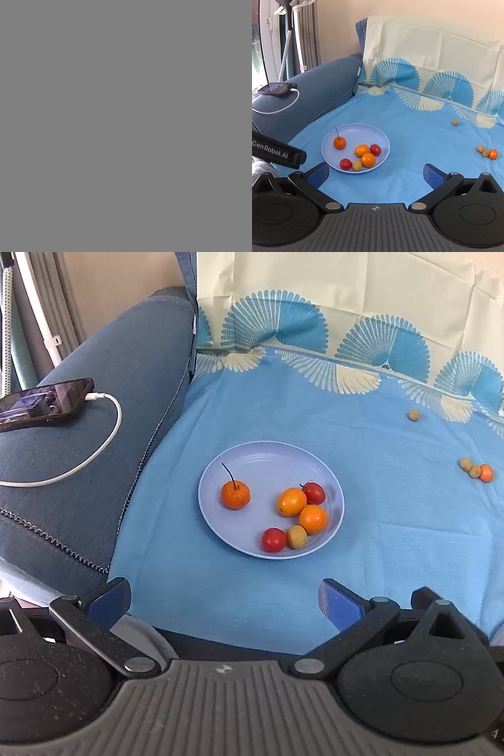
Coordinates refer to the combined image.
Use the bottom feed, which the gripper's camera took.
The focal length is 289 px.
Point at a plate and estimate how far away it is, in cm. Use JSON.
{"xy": [219, 469], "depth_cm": 40.0}
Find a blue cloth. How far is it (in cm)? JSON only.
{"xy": [370, 445], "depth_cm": 45.2}
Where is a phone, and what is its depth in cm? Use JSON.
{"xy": [39, 405], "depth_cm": 26.6}
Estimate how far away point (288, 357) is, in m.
0.581
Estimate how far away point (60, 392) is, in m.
0.277
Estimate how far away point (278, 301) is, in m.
0.509
